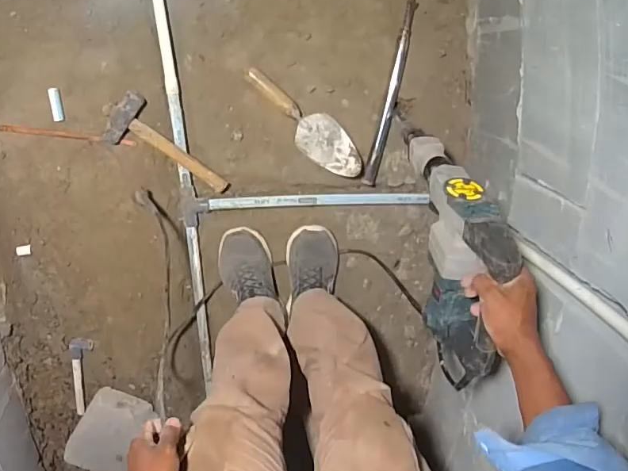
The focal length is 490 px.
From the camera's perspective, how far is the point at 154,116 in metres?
0.928

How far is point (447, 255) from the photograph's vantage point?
646 millimetres

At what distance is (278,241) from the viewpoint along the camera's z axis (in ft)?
3.510

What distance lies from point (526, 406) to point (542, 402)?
0.066 feet

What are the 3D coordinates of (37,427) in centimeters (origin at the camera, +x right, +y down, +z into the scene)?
(-72.0, 51.6, 107.1)

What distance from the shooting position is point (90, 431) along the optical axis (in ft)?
3.527

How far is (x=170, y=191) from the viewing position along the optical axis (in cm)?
98.4

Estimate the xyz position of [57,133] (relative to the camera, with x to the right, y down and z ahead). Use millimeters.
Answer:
(-512, -221, 882)

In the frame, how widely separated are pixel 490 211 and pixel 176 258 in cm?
68.6

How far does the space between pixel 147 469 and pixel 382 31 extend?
0.877m

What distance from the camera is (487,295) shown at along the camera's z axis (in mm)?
545

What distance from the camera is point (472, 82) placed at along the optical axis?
0.932 meters

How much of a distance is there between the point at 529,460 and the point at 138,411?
97.2cm

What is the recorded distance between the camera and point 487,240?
22.58 inches

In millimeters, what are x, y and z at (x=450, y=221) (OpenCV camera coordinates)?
(191, -21, 657)

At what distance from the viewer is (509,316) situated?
52.4 centimetres
